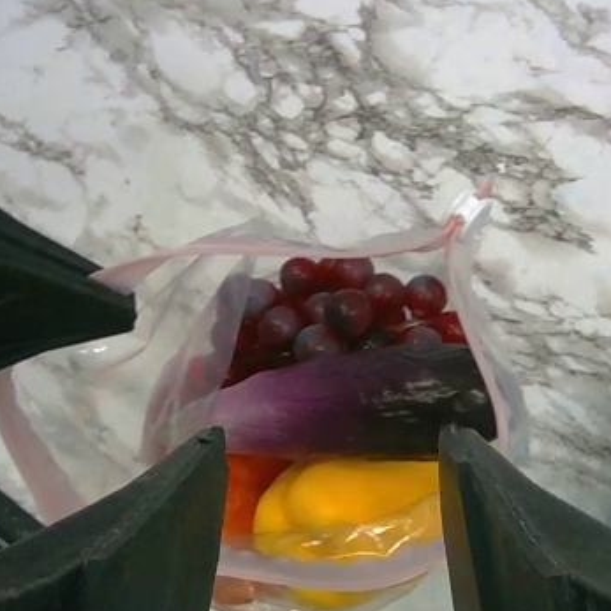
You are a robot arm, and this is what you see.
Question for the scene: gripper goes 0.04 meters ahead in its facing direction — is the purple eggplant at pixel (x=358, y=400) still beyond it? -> yes
